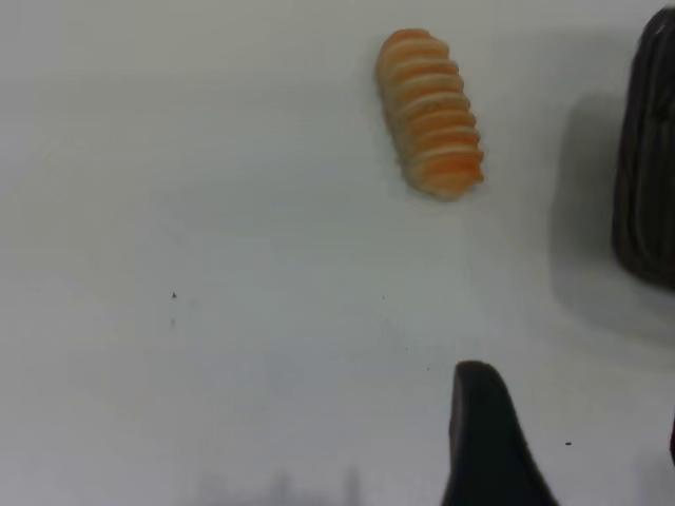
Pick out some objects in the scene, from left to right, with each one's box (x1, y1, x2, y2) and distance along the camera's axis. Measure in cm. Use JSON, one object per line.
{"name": "bread roll", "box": [375, 28, 483, 199], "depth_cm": 49.5}
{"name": "black basket", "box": [613, 8, 675, 289], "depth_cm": 42.0}

